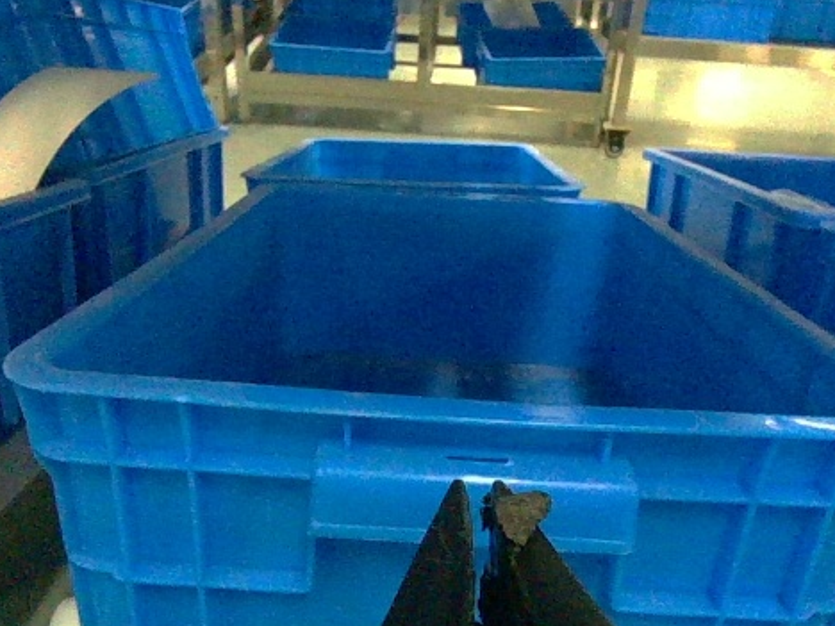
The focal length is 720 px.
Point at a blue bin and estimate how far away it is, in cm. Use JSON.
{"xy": [256, 421], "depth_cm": 22.6}
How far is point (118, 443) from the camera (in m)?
0.23
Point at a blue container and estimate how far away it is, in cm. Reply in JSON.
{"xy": [438, 166], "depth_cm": 102.2}
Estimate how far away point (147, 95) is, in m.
0.78
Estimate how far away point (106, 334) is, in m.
0.29
